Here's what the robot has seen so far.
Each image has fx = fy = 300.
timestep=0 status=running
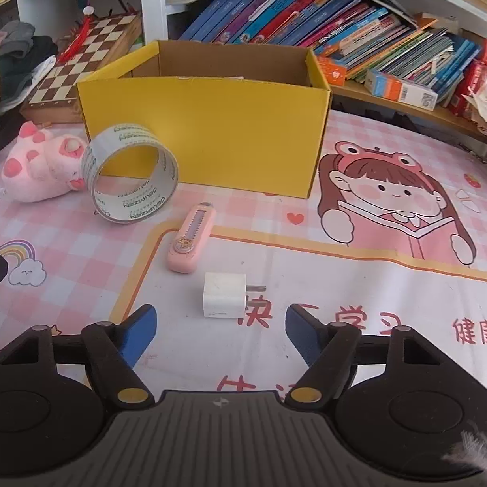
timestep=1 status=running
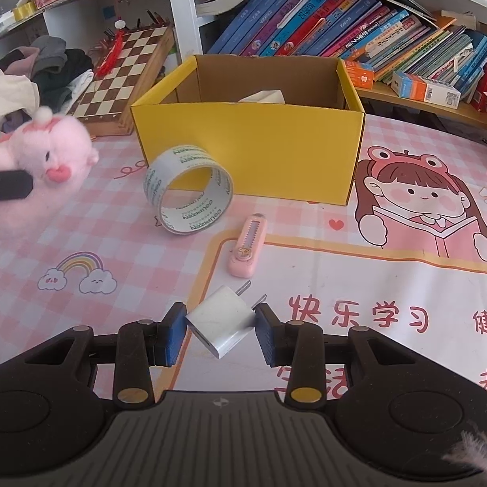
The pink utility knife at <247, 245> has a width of 2.5 cm.
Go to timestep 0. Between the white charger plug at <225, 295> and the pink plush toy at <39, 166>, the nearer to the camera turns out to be the white charger plug.
